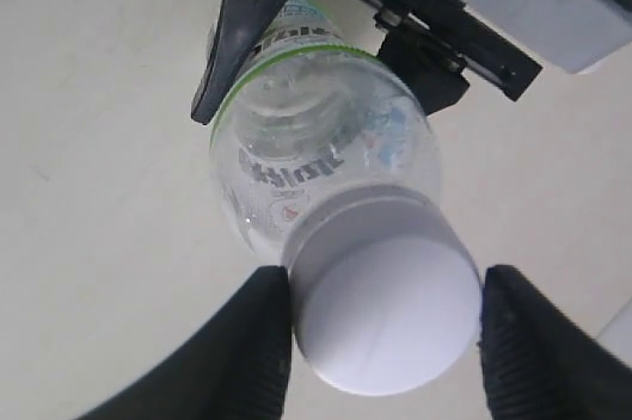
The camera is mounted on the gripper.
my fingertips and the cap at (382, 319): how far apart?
About 0.5 inches.
